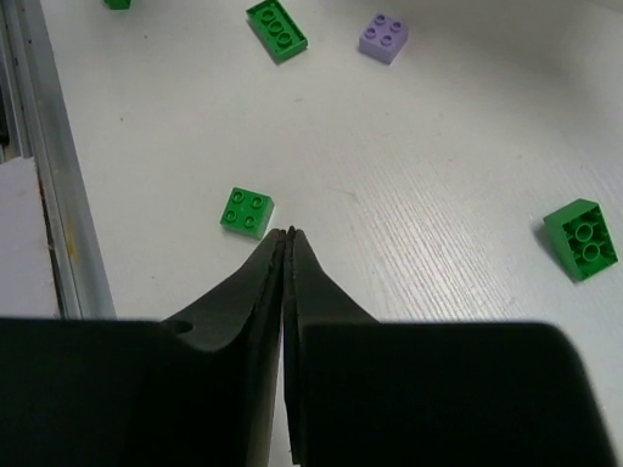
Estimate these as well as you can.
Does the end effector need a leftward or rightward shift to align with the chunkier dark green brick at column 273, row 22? Left.
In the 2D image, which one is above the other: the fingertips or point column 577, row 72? Point column 577, row 72.
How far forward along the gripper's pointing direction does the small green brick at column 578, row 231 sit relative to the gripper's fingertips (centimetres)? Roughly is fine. About 11 cm.
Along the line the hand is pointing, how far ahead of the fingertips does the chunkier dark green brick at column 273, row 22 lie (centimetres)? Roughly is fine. About 31 cm.
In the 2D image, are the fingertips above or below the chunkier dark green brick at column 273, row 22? Below.
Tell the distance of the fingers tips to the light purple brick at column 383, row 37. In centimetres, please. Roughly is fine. About 30 cm.
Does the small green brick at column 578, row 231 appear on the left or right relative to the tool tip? Right.
